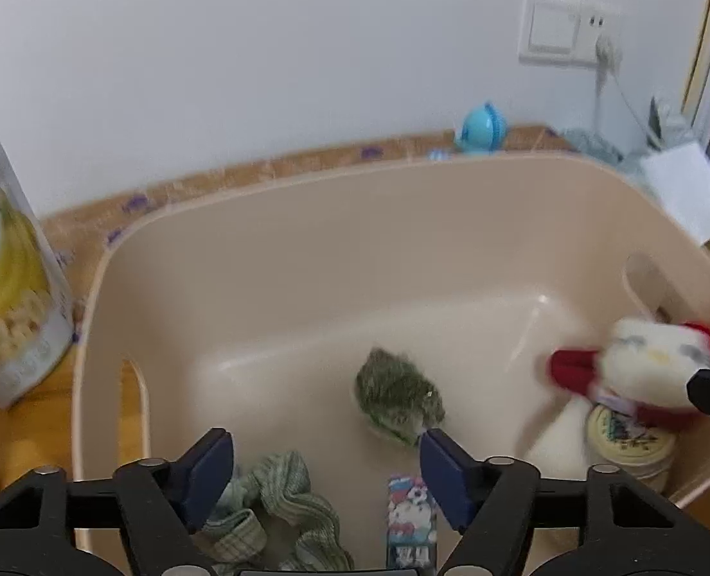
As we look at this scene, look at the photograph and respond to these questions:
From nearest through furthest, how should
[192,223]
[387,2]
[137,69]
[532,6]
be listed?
[192,223], [137,69], [387,2], [532,6]

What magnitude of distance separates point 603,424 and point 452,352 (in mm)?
114

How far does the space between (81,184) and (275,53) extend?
238mm

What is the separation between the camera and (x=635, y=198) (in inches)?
9.86

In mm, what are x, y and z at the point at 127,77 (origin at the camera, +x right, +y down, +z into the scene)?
(-208, -202, 382)

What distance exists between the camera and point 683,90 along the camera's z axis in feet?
2.062

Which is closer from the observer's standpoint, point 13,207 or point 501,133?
point 13,207

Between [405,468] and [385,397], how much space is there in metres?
0.043

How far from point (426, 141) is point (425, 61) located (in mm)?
92

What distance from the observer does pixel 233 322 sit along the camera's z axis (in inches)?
11.18

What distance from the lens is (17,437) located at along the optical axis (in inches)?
10.02

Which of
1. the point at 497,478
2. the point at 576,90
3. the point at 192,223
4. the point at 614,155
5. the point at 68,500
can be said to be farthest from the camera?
the point at 614,155

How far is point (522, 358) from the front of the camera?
30.3 centimetres

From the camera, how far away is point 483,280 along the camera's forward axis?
32.3cm

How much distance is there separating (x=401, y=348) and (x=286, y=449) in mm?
99

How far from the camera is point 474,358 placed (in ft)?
0.992

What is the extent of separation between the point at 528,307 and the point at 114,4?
427 mm

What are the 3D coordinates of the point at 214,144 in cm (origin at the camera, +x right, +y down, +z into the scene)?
(-14.2, -15.0, 46.4)

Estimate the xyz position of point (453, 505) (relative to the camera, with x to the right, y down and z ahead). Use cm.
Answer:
(2.5, 5.3, 10.8)

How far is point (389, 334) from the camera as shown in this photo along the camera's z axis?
31.3cm

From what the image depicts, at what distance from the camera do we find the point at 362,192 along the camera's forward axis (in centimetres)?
25.5

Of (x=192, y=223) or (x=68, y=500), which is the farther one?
(x=192, y=223)

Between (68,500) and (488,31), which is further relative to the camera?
(488,31)
